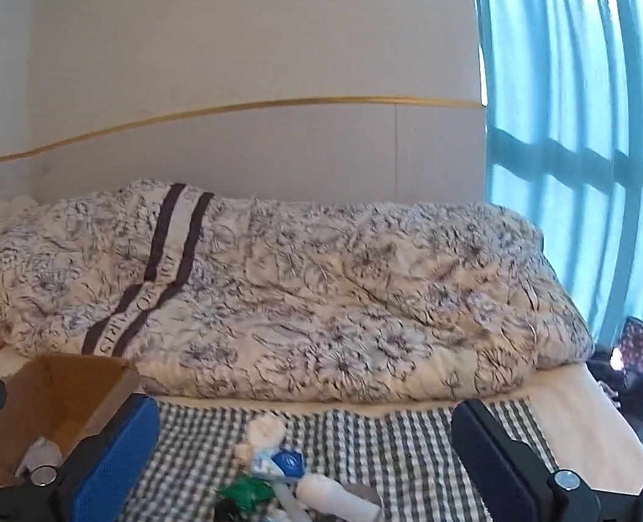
### Which has more distance from the camera: the surface at 324,505 or the surface at 53,103?
surface at 53,103

### The surface at 213,212 and the surface at 381,146: which is further from the camera?
surface at 381,146

### Which of the two, the surface at 511,337 or the surface at 43,505, is further from the camera?
surface at 511,337

### Need depth of the surface at 14,362 from the camera. (in inches) Just the number.
27.4

### I need the actual distance from the surface at 381,146 to the surface at 43,505, not the on-screen one. (in inches) Just the number.
50.8

### Roughly how far is the surface at 14,362 from the surface at 53,103 in the actual scene (inches)? Just the number.
50.0

### Next, the distance between the surface at 324,505 and the surface at 213,212. (in inches) Just the number.
34.5

